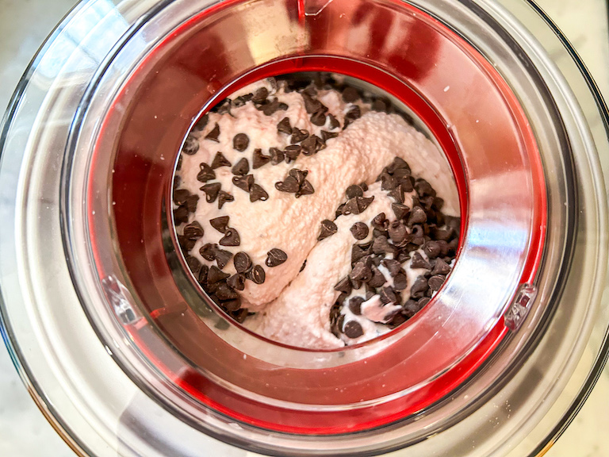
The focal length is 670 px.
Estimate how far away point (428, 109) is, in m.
0.29
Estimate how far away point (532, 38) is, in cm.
26.3
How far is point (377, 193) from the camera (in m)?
0.29
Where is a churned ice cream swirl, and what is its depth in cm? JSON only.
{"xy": [302, 197], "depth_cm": 27.8}
